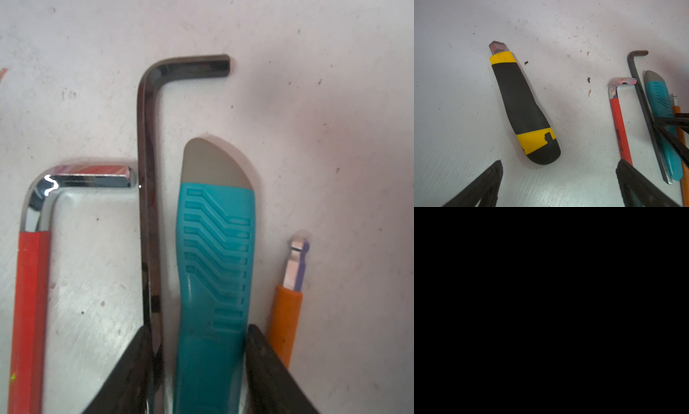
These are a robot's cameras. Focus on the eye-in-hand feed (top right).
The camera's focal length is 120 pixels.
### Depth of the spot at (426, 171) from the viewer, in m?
Approximately 0.128 m

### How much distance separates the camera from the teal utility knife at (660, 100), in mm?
Approximately 173 mm

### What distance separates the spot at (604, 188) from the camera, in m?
Approximately 0.148 m

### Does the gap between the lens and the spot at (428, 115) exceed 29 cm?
No

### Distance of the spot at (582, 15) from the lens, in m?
Approximately 0.202 m

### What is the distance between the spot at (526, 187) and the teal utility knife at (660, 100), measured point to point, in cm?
Approximately 22.7 cm

